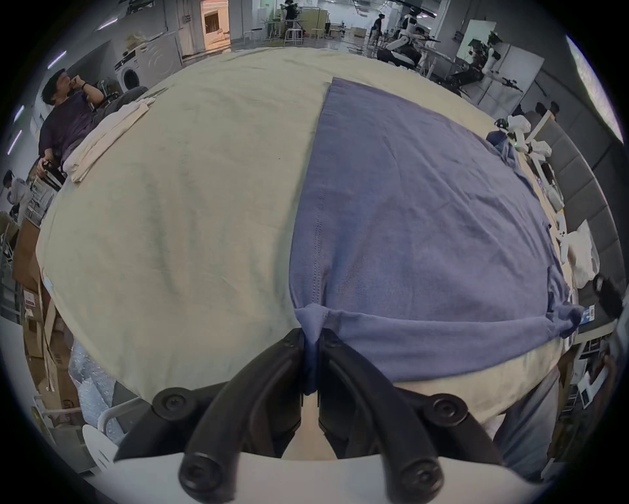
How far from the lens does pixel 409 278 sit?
0.155 m

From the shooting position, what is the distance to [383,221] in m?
0.167

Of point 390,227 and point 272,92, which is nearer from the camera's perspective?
point 390,227

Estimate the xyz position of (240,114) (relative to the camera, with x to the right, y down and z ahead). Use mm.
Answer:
(-101, -187, 196)

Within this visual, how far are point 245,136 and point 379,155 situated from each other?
158 millimetres

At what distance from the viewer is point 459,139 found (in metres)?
0.247

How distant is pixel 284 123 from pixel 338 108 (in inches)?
3.53

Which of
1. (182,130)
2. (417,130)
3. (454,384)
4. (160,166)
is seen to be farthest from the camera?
(417,130)

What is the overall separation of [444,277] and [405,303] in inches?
2.05

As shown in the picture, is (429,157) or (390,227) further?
(429,157)

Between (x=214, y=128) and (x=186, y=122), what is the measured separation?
7.0cm

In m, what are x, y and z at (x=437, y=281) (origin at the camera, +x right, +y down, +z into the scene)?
(0.120, 0.029, 0.155)

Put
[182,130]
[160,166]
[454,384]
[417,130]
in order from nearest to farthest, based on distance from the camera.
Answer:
[454,384], [160,166], [182,130], [417,130]

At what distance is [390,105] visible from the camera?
9.71 inches

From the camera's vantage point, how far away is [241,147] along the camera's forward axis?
176 millimetres

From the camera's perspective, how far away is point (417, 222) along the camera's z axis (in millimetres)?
171

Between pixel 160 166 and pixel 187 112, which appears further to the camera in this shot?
pixel 187 112

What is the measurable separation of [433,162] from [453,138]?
0.479 ft

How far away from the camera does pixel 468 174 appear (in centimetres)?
20.2

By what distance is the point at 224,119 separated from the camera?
19.0cm

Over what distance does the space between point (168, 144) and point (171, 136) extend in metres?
0.020

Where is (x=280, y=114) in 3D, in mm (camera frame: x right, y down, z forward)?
(-45, -181, 199)

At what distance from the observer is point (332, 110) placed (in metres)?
0.212
